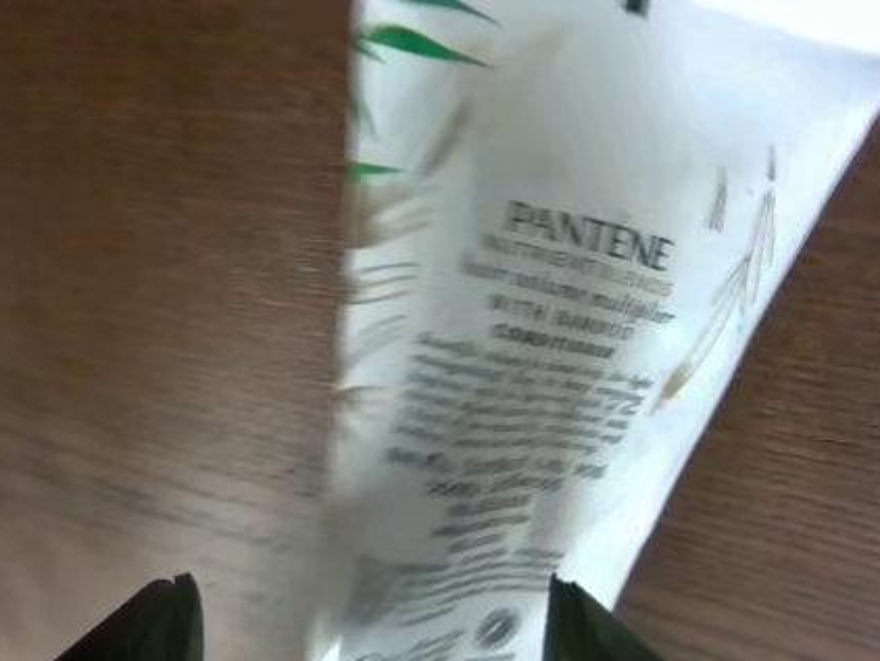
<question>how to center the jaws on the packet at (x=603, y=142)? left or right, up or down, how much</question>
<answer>3.2 cm to the right / 6.2 cm up</answer>
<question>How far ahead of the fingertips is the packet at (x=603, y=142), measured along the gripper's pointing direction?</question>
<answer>roughly 1.9 cm</answer>
